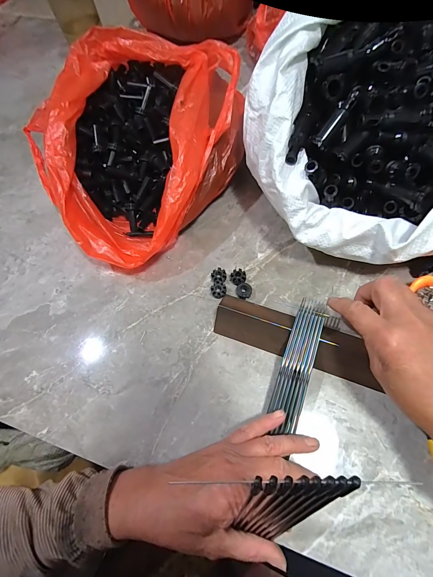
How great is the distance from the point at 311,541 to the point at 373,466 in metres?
0.088

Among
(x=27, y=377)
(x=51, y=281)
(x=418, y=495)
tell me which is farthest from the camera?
(x=51, y=281)

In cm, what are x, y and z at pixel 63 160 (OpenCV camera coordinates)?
(-18.6, -15.6, 36.3)

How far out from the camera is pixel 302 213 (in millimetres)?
320

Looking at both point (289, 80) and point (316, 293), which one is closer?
point (289, 80)

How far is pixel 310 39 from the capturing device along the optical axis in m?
0.305

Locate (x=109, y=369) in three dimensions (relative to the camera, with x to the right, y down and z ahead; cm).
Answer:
(-12.5, 9.4, 34.9)

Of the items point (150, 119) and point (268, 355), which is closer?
point (268, 355)

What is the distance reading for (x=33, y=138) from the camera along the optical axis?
1.371ft

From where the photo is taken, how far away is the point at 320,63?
1.021ft

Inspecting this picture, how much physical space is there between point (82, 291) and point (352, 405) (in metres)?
0.349

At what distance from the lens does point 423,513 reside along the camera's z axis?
273 mm

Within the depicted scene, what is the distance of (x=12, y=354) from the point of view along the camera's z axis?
0.369m

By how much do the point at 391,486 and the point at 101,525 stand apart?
26.3cm

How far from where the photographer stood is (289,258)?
0.386 meters

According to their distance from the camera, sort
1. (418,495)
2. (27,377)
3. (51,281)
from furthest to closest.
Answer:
(51,281)
(27,377)
(418,495)

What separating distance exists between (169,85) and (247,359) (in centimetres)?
38.6

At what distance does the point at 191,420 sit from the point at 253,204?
0.293m

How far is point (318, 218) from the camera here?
0.325m

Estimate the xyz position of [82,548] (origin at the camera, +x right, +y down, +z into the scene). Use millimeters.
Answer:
(-110, 215, 246)

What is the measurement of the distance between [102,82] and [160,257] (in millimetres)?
257

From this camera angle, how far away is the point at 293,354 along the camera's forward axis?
313 millimetres
